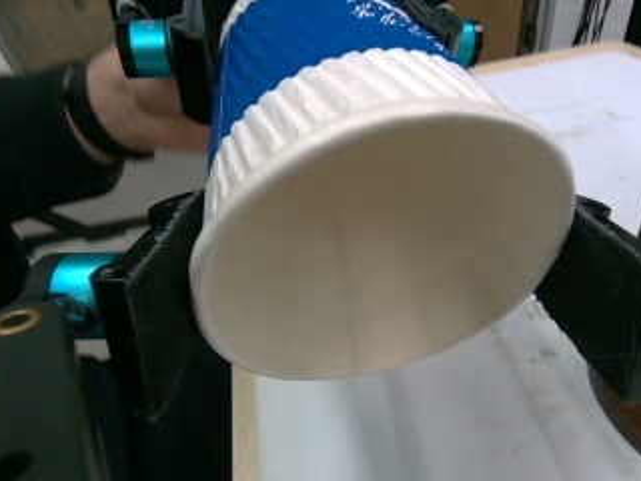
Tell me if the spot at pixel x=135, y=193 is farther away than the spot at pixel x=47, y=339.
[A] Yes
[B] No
A
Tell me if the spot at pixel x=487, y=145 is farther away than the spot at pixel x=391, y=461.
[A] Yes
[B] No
B
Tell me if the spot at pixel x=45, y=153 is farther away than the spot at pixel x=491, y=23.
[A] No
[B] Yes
A
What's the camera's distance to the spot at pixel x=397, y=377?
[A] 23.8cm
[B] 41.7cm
A
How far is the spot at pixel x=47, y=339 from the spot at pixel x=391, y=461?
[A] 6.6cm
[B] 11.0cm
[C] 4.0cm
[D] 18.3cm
D
